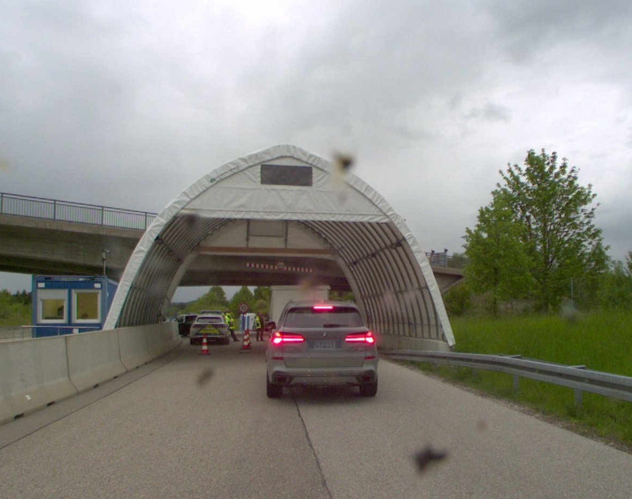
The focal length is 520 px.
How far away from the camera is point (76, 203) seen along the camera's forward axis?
30.3 m

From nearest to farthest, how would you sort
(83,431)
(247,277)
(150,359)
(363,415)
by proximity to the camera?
(83,431)
(363,415)
(150,359)
(247,277)

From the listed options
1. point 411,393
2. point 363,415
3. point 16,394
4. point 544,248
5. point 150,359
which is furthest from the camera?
point 544,248

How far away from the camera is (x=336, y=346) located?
8.55 m

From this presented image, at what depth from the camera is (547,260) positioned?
32071 mm

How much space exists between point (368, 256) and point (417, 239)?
560 centimetres

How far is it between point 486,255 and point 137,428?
22155mm

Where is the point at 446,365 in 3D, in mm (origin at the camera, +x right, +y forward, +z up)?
(3611, 14023, -3149)

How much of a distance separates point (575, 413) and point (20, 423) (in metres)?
8.03

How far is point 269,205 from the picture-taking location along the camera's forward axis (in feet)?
53.8

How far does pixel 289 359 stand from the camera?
8.53m

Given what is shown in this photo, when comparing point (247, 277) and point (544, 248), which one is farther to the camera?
point (247, 277)

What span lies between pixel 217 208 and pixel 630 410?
39.9 ft

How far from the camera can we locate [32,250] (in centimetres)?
3036

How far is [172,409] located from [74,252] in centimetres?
2661

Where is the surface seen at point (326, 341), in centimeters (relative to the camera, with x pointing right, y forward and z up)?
(19, 859, -153)

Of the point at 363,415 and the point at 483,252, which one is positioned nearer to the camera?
the point at 363,415

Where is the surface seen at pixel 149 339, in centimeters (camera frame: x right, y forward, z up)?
(-556, 1745, -302)

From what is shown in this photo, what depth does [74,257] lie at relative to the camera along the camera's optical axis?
3157 cm

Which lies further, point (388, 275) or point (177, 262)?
point (177, 262)

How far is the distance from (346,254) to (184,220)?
9.19 m

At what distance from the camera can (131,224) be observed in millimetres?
31897

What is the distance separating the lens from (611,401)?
743cm
